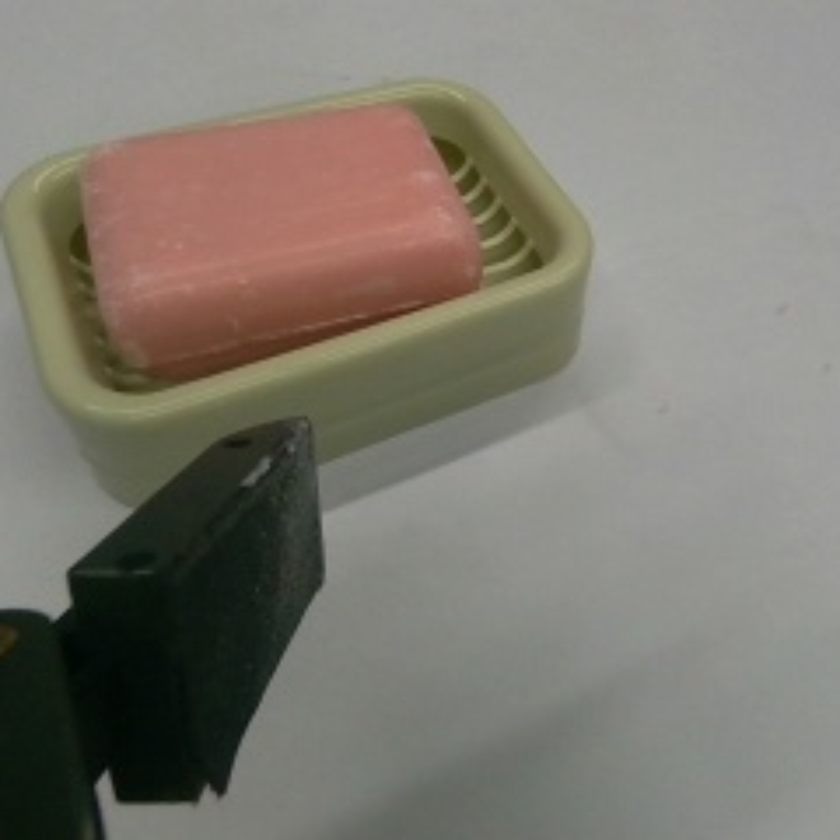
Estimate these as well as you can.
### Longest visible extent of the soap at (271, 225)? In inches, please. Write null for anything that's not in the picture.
2.9

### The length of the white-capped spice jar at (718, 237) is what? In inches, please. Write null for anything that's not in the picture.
null

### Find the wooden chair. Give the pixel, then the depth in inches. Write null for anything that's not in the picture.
null

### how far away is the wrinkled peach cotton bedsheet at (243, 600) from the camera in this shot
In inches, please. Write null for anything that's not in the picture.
null

